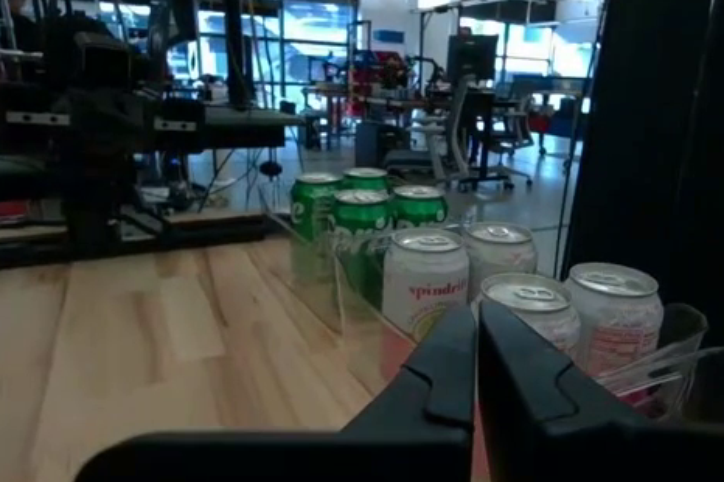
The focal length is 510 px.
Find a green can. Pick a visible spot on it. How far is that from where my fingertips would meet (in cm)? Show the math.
Where the fingertips would meet: pixel (466, 322), depth: about 10.9 cm
Green can: pixel (362, 181), depth: about 55.7 cm
Forward = object depth - fingertip depth = 55.7 - 10.9 = 44.8 cm
Right of the fingertips: about -7.1 cm
Down from the fingertips: about -7.9 cm
Total distance = sqrt(forward^2 + right^2 + down^2) = sqrt(44.8^2 + (-7.1)^2 + (-7.9)^2) = 46.0 cm
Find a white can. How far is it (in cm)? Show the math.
Pixel: (428, 255)
Opposite edges: (385, 282), (467, 286)
Span in the image = sqrt((467 - 385)^2 + (286 - 282)^2) = 82 px
True span: about 6.0 cm
Distance = focal length * true span / span in the image = 510 * 6.0 / 82 = 37.3 cm
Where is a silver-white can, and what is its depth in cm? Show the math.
Pixel: (499, 241)
Opposite edges: (471, 261), (536, 256)
Span in the image = sqrt((536 - 471)^2 + (261 - 256)^2) = 65 px
True span: about 4.9 cm
Distance = focal length * true span / span in the image = 510 * 4.9 / 65 = 38.4 cm
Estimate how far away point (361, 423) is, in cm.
6.1
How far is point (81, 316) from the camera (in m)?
0.50
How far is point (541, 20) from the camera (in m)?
5.09
